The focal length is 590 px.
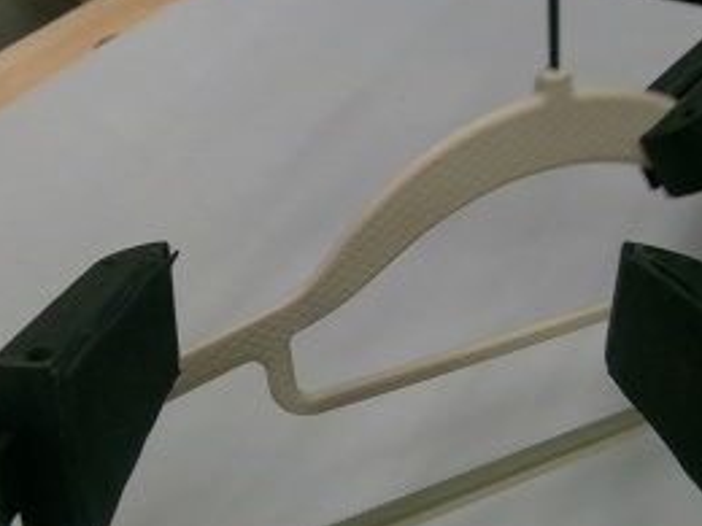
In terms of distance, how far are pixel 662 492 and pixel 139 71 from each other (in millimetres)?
386

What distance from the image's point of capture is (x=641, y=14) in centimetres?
43.0

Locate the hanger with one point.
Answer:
(460, 190)

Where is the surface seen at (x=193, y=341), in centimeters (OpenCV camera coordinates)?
(-7.3, 3.6, 27.1)

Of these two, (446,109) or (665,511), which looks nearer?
(665,511)

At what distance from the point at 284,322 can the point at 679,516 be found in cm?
17.5

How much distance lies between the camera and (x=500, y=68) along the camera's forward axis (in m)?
0.396

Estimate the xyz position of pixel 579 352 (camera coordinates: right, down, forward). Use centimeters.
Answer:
(10.1, 3.9, 26.4)

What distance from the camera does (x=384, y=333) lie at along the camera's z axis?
272 millimetres

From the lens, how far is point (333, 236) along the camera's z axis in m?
0.308

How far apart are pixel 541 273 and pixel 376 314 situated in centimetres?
8.5

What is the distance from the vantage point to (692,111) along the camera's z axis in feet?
0.478

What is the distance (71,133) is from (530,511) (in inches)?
13.00

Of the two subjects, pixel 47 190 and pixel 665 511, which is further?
pixel 47 190

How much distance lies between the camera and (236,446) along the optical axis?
9.47 inches

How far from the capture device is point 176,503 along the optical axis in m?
0.227

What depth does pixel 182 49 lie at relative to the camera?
0.415m

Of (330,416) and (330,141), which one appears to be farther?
(330,141)
